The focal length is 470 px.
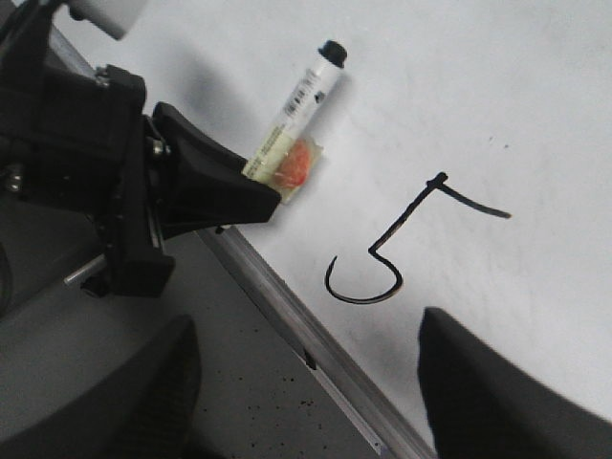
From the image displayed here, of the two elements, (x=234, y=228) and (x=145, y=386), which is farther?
(x=234, y=228)

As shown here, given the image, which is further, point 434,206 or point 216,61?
point 216,61

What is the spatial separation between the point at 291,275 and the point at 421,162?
11.4 cm

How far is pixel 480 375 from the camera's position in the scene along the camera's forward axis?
0.269 ft

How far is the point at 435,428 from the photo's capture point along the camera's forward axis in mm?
103

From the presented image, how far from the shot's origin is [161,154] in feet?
0.718

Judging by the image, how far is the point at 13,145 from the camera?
184mm

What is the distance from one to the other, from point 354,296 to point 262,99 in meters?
0.139

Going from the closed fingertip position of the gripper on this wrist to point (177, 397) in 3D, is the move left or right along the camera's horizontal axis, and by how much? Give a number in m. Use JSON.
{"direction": "left", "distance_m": 0.027}

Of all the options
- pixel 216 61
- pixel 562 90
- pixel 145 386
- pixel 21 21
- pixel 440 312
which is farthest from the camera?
pixel 216 61

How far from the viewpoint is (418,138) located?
0.801 feet

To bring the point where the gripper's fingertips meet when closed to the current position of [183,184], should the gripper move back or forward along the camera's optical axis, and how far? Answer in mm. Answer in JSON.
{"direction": "forward", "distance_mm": 106}

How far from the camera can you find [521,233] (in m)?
0.219

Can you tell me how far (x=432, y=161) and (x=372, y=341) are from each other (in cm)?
10.9

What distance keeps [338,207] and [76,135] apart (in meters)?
0.143

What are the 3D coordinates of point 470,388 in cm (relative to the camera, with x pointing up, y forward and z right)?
(-3.0, 8.4, 2.9)

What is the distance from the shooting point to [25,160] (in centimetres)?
18.9

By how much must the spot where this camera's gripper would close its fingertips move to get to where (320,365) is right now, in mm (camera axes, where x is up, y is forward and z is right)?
(-58, 172, 6)

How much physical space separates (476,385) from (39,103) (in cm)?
18.8

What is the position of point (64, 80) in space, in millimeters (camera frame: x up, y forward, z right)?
(58, 197, -102)

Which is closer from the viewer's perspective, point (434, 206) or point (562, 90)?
point (562, 90)

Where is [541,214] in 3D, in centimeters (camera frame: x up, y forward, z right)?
(0.2, 21.3, 10.5)

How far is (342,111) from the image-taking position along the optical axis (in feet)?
0.885

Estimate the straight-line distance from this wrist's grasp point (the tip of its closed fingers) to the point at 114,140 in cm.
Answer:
13.6

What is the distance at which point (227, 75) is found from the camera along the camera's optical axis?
0.323 metres

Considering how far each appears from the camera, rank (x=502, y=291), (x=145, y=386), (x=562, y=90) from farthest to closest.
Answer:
(x=502, y=291)
(x=562, y=90)
(x=145, y=386)

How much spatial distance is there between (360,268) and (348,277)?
0.011 m
